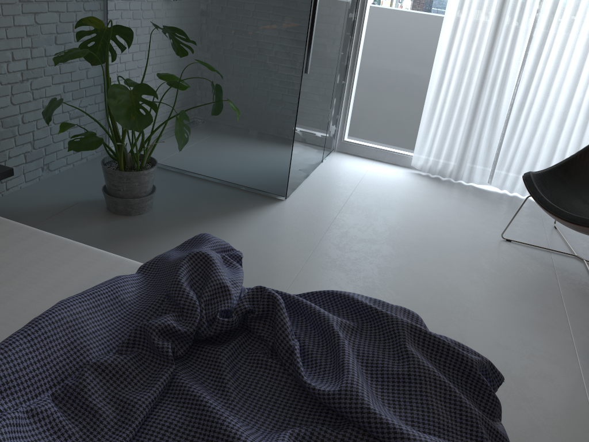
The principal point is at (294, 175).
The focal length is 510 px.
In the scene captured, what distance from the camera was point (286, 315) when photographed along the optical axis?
1.22 metres

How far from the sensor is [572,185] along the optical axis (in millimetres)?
3159

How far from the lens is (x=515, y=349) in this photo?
2202 millimetres

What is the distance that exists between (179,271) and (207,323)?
0.15m

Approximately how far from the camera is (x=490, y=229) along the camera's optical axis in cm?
331

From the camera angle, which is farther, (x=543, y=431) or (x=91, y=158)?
(x=91, y=158)

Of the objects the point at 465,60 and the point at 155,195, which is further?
the point at 465,60

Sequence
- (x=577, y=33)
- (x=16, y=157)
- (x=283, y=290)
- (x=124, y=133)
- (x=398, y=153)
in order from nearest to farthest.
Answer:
(x=283, y=290)
(x=124, y=133)
(x=16, y=157)
(x=577, y=33)
(x=398, y=153)

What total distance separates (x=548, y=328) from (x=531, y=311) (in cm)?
13

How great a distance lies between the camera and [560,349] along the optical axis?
2.24 meters

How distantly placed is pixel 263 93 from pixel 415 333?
2.18 meters

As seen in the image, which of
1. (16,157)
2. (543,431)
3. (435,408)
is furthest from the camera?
(16,157)

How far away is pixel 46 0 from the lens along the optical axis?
288cm

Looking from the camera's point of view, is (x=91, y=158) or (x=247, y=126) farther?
(x=91, y=158)

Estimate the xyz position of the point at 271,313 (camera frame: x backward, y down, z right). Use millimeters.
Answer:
(-1259, 341, -58)

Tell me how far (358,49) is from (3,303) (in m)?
3.25

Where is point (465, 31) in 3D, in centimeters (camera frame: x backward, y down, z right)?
(-369, -105, 124)

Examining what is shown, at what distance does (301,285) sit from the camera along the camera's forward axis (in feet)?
8.03

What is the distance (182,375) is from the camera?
1127 mm

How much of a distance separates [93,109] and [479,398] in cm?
305

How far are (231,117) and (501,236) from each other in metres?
1.87

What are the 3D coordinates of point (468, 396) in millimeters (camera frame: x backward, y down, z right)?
(-1177, 511, 403)

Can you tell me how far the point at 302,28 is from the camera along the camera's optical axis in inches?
116
